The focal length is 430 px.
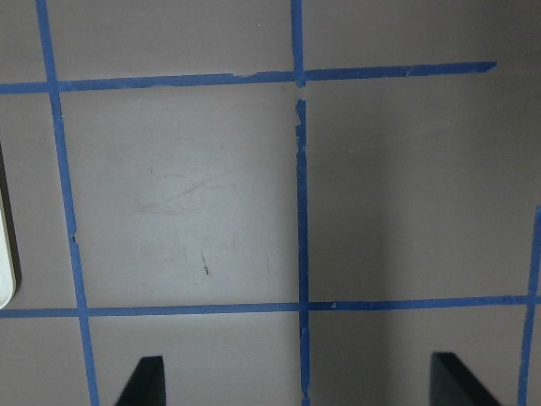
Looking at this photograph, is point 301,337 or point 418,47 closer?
point 418,47

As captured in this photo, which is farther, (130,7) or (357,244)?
(357,244)

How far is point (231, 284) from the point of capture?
0.465 m

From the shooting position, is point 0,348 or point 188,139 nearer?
point 188,139

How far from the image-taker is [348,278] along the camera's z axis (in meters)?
0.463

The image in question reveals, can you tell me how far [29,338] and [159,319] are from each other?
0.494 ft

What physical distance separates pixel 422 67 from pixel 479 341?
30.0cm

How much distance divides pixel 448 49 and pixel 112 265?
40.0cm

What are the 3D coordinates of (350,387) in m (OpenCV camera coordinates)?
(0.090, 0.209, 0.491)

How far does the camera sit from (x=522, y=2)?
0.404 m

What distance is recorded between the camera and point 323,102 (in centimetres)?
42.4

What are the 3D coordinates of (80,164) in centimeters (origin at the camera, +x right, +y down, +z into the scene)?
(-19.3, -3.9, 43.7)

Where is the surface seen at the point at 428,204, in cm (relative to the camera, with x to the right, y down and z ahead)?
(16.1, 0.2, 44.6)

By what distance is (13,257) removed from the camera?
458 mm

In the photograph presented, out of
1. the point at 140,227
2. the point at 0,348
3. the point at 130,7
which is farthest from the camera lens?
the point at 0,348

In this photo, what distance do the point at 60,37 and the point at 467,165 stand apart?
0.414 meters

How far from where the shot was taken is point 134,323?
18.69 inches

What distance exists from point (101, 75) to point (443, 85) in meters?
0.328

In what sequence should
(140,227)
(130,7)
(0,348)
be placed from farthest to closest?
(0,348) → (140,227) → (130,7)

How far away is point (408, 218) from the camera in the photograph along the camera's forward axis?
44.9 centimetres

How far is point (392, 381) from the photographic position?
0.489 metres

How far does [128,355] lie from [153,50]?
0.328 meters

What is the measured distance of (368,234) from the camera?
45.2cm
